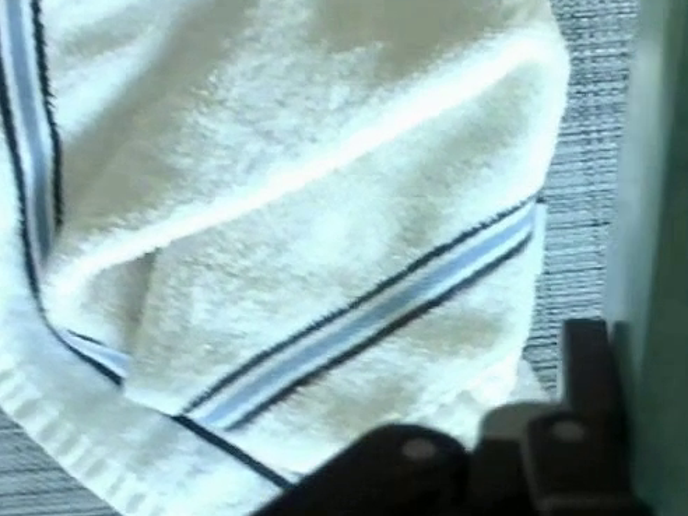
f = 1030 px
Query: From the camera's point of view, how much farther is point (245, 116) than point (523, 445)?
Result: Point (245, 116) is farther by 0.204m.
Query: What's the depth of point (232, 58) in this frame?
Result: Depth: 0.332m.
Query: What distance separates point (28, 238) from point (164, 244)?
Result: roughly 0.045m
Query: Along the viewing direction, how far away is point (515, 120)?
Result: Roughly 0.332m.
